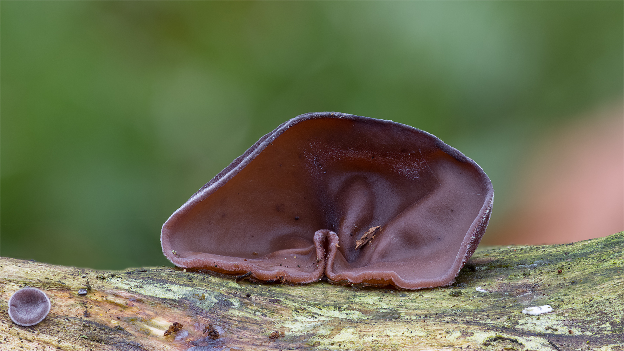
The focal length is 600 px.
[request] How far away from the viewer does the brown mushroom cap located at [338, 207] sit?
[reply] I'd say 9.5 cm.
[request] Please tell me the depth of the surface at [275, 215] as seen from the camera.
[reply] Its depth is about 9.3 cm.
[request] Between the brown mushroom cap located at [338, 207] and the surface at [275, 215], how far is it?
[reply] Estimated: 1.0 cm.
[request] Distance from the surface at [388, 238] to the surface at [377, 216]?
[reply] They're about 0.5 cm apart.
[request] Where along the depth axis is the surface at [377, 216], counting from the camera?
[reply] Its depth is about 9.4 cm.
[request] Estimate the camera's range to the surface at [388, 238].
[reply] About 9.0 cm from the camera.
